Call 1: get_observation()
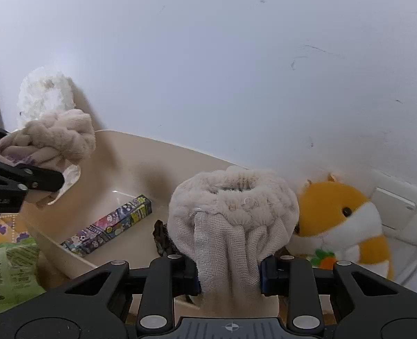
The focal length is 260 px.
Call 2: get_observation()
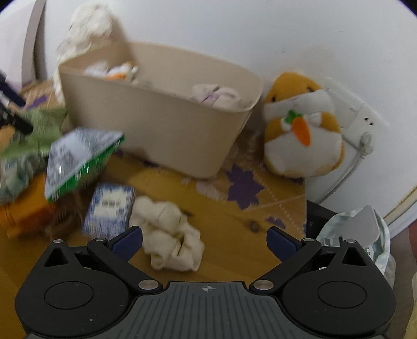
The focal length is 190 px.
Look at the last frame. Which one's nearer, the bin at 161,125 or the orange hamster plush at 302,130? bin
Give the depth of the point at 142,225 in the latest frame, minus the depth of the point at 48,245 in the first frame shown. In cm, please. -4.8
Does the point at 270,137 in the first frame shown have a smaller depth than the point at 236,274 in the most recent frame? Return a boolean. False
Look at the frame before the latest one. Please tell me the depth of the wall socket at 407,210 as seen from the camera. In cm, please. 26.0
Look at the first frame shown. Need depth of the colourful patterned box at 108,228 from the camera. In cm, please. 33.2
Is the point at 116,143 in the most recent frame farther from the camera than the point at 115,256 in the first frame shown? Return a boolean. False
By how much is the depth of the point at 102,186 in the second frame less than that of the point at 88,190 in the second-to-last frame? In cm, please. 18.3
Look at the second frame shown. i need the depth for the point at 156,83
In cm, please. 35.3
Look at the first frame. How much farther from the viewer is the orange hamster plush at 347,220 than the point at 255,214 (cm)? 13.1
